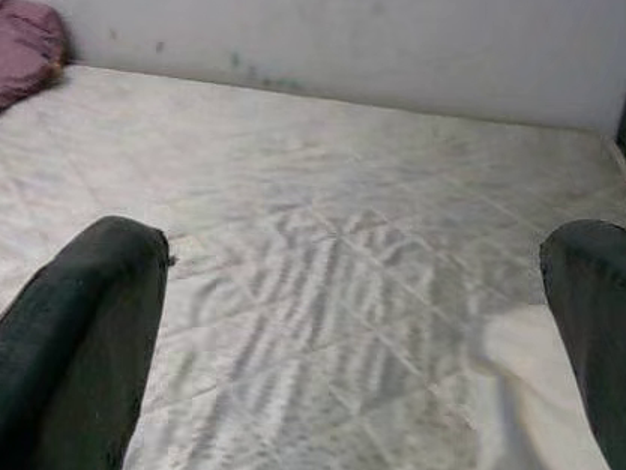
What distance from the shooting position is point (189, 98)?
4.165ft

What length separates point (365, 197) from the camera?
0.969 meters

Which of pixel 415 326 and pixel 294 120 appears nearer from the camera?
pixel 415 326

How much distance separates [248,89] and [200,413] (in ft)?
2.906

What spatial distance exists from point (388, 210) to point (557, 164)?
14.83 inches

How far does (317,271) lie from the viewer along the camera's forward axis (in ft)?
2.645

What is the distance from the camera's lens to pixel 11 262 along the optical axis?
0.783m

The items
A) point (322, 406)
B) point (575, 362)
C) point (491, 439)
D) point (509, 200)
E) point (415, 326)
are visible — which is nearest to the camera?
point (575, 362)

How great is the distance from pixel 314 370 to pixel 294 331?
0.202 feet

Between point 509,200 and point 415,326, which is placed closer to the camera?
point 415,326

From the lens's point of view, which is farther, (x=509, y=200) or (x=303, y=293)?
(x=509, y=200)

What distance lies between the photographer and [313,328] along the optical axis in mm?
716

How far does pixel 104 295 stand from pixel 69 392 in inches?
0.50

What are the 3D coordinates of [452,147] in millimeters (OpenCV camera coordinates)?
(262, -163, 1142)

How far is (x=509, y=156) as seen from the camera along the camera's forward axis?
3.682 feet

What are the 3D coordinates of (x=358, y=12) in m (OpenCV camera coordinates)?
(0.092, -0.454, 1.230)

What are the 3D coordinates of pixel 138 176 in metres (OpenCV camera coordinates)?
(-0.280, -0.094, 0.983)

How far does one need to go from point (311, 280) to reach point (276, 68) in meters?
0.688

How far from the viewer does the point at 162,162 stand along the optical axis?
1.027 meters

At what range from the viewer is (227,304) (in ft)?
2.432

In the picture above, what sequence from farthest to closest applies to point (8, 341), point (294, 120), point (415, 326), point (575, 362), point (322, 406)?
point (294, 120), point (415, 326), point (322, 406), point (575, 362), point (8, 341)

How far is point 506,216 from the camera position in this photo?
0.945 meters

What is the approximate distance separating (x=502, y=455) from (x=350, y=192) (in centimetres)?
55.9
